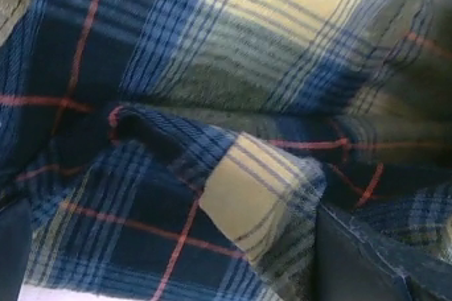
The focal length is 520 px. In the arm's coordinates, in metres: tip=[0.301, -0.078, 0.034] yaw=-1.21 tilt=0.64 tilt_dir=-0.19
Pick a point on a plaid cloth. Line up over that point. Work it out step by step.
Plaid cloth: at (189, 36)
Where the gripper would land: (150, 189)
Gap right in the picture ≈ 0.009 m
Gap up in the picture ≈ 0.049 m
Picture right, in the arm's axes = (cos(yaw), sin(yaw)) = (cos(-1.21), sin(-1.21)) = (0.353, -0.936)
Picture up, in the arm's axes = (-sin(yaw), cos(yaw)) = (0.936, 0.353)
Move = gap right × picture right + gap up × picture up = 0.009 × (0.353, -0.936) + 0.049 × (0.936, 0.353) = (0.049, 0.009) m
Goal = tip + move = (0.301, -0.078) + (0.049, 0.009) = (0.350, -0.069) m
Length of the move = √(0.049² + 0.009²) = 0.050 m
Lined up to begin with (within 0.02 m)? 0.050 ≥ 0.02, so no
